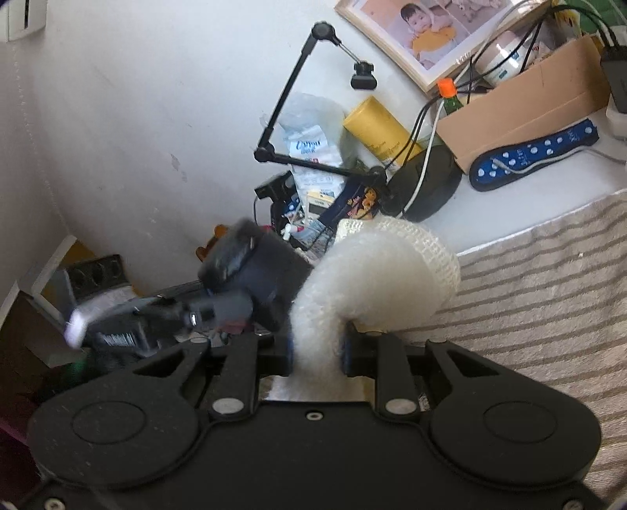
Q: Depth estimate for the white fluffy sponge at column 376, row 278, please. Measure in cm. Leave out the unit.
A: 10.9
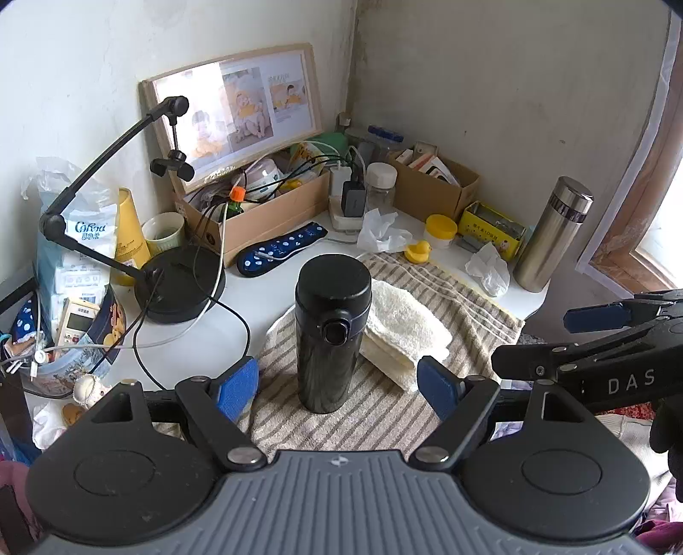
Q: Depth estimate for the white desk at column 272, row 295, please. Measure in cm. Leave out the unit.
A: 50.6
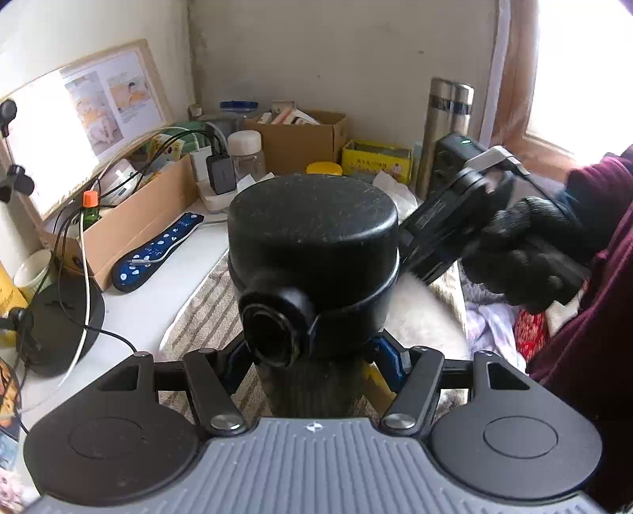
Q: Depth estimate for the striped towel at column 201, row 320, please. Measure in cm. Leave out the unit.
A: 31.5
